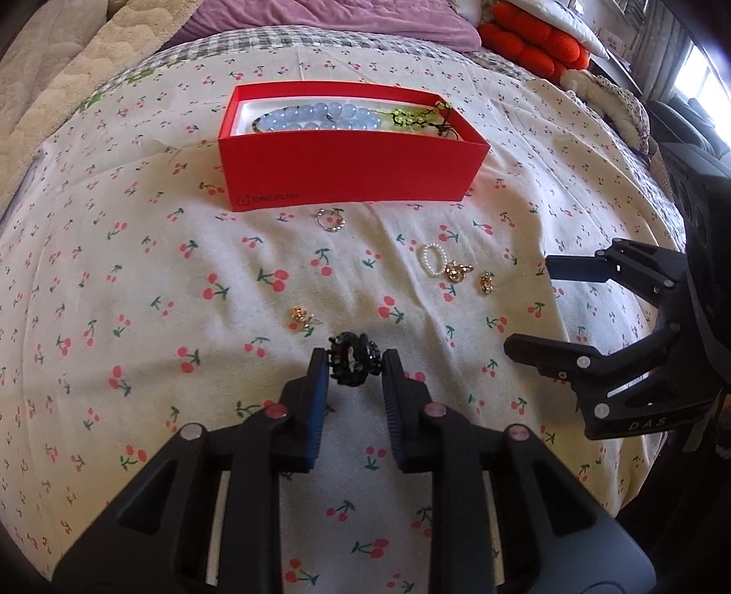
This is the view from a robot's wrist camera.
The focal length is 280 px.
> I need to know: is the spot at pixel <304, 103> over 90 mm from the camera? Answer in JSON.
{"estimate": true}
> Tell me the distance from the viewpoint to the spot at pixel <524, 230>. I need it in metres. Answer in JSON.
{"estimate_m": 0.190}
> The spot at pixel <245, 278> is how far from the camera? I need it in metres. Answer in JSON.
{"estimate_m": 0.144}
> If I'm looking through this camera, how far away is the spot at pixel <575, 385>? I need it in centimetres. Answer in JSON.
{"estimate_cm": 9.4}
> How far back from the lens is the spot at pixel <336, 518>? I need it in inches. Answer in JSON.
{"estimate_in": 3.6}
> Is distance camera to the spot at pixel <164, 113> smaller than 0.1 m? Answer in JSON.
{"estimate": false}
